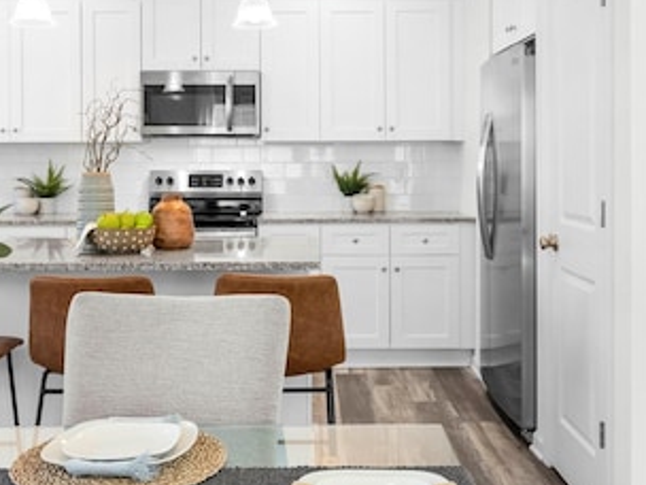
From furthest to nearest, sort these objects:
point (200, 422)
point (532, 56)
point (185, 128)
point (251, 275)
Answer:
point (185, 128) > point (532, 56) > point (251, 275) > point (200, 422)

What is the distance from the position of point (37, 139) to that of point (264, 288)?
3292mm

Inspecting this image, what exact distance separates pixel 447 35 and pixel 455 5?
193mm

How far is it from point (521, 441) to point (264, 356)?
2419mm

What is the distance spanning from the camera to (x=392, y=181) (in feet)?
18.8

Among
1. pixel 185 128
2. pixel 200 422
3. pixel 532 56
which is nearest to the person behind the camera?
pixel 200 422

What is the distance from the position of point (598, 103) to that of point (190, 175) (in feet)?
10.9

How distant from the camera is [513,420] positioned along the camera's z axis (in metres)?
4.00

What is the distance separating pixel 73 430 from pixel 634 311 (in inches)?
66.7

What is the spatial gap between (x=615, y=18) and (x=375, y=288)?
2852mm

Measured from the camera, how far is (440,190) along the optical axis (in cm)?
572

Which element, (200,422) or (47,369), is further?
(47,369)

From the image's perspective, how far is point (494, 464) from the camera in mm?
3578

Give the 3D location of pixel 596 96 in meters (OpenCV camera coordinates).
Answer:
(0.89, -0.48, 2.83)

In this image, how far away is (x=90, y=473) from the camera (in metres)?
1.32

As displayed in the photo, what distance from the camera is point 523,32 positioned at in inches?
154

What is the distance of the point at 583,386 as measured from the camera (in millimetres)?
3045

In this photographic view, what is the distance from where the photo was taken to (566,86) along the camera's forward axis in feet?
10.4

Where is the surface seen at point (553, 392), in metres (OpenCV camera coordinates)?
(0.90, 0.58, 3.45)

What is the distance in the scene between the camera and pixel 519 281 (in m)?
3.82

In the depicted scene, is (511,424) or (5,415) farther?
(511,424)

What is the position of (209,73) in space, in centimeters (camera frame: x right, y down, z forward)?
(-70, -105, 532)
